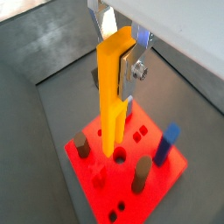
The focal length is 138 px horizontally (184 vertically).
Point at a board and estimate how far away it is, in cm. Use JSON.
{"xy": [166, 175], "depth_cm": 32.4}
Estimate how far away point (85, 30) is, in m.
0.61
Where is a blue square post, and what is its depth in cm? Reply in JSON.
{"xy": [166, 144], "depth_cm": 26.3}
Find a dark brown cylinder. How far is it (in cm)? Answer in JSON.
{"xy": [141, 174], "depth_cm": 23.2}
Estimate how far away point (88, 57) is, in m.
0.62
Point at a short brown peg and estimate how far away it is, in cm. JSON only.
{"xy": [81, 144], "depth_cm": 32.2}
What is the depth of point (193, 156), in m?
0.39
